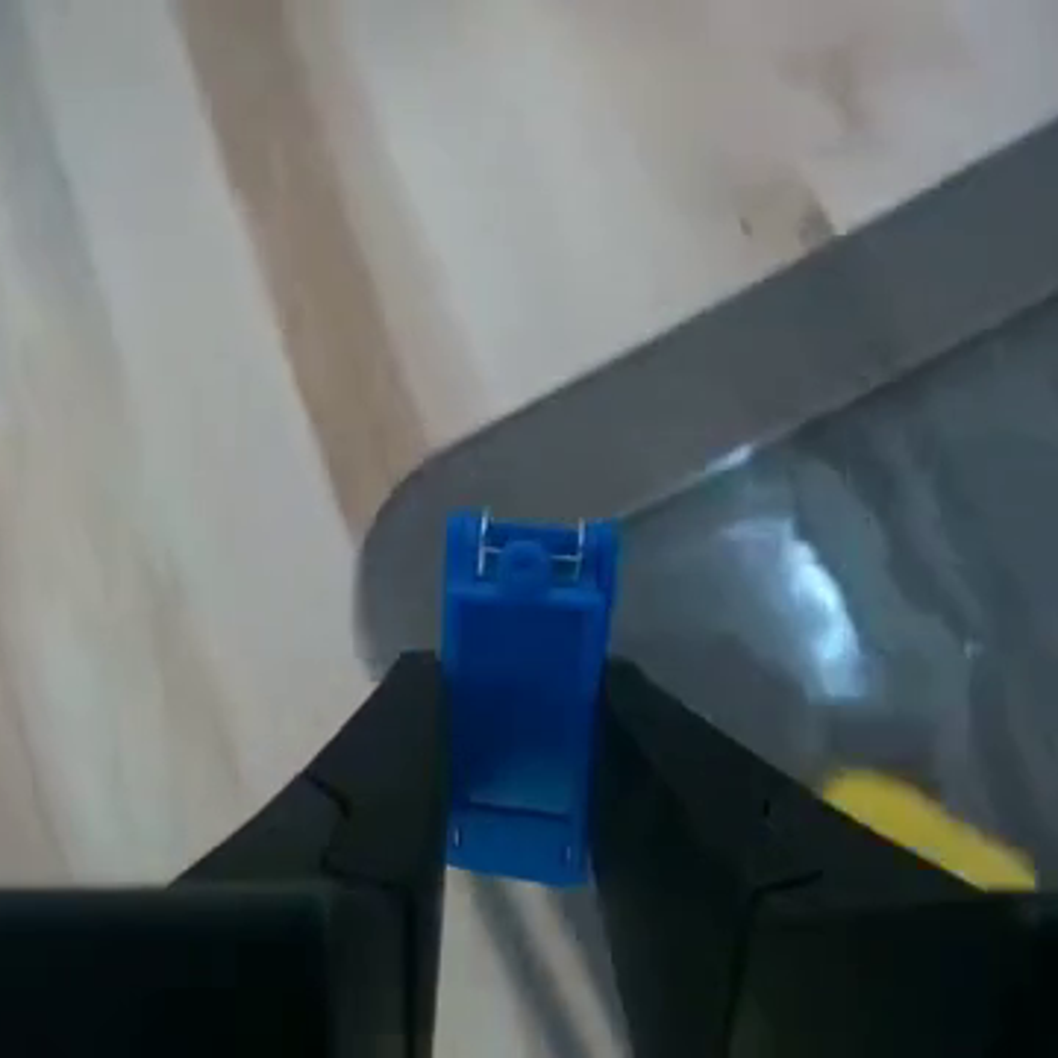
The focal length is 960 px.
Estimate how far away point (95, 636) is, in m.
0.25
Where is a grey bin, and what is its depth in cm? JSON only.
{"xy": [1012, 442], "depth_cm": 19.9}
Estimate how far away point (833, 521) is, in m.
0.20
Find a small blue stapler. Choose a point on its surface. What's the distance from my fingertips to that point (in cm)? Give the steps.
Where the fingertips would meet: pixel (519, 697), depth ≈ 10.9 cm
Small blue stapler: pixel (530, 636), depth ≈ 9.7 cm
Forward = object depth − fingertip depth = 9.7 − 10.9 = -1.2 cm
Right of the fingertips ≈ 0.0 cm
Down from the fingertips ≈ -0.8 cm
Distance = √(forward² + right² + down²) = √((-1.2)² + 0.0² + (-0.8)²) = 1.4 cm
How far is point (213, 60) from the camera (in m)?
0.27
